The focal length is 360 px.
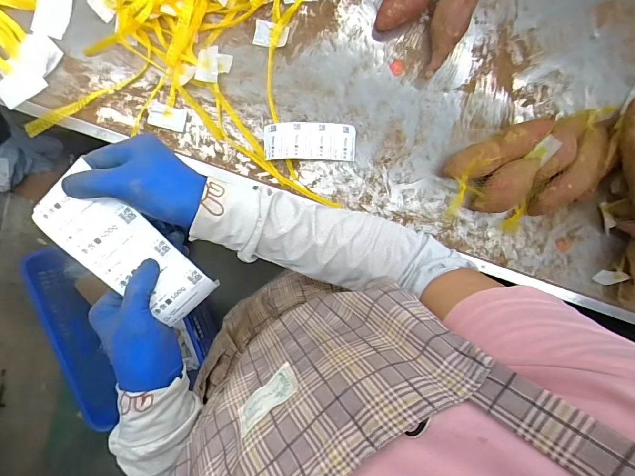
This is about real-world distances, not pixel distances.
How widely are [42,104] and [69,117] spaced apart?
0.056 metres

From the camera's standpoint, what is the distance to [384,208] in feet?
1.993

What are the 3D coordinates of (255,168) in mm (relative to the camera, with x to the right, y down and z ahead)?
(-105, -116, 605)

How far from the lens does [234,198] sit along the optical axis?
1.042 feet

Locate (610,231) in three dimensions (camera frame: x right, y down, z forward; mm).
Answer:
(437, -10, 538)

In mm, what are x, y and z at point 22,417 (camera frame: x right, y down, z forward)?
(-1118, 681, 1365)

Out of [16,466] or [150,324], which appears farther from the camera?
[16,466]

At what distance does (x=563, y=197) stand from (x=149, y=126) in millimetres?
658

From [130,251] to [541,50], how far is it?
2.175ft

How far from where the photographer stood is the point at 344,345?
0.902 feet

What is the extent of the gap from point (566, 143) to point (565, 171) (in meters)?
0.041

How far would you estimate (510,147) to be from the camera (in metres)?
0.539

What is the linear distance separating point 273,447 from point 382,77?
1.830 feet

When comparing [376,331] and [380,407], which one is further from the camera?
[376,331]

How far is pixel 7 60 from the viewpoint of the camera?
0.572 metres

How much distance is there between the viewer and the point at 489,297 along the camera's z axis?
287 mm

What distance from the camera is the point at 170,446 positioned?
1.073 ft

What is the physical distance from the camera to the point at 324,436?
0.748ft

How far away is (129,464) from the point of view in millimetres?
323

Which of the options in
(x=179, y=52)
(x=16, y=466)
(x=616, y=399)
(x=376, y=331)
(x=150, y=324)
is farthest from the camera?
(x=16, y=466)

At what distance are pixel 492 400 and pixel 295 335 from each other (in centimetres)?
16.9

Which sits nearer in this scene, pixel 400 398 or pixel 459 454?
pixel 459 454

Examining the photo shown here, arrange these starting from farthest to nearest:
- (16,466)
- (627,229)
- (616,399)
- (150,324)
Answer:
(16,466) > (627,229) > (150,324) > (616,399)
